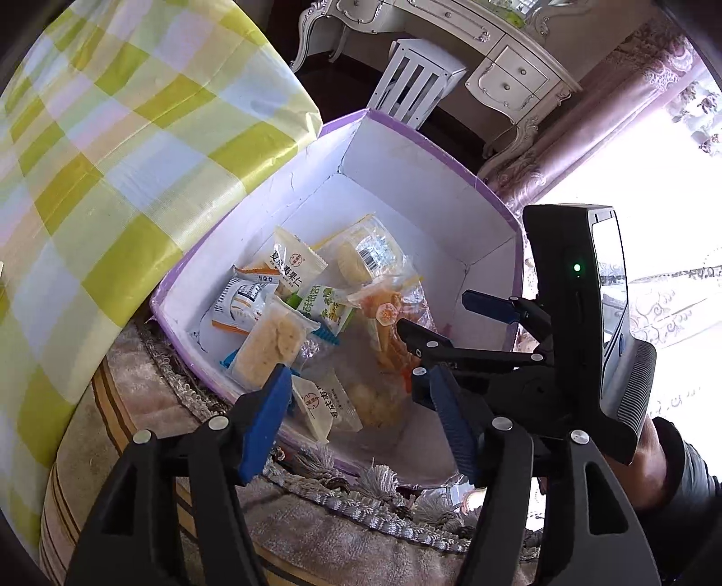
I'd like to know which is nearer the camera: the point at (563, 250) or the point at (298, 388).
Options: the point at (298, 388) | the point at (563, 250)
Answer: the point at (563, 250)
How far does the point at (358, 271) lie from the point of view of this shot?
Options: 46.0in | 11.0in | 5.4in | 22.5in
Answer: 11.0in
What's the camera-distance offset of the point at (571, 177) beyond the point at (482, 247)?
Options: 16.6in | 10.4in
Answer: 16.6in
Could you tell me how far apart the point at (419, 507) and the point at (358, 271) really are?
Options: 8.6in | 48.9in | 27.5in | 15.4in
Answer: 8.6in
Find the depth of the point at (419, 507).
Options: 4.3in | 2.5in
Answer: 4.3in
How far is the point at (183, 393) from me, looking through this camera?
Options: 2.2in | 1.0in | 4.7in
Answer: 4.7in
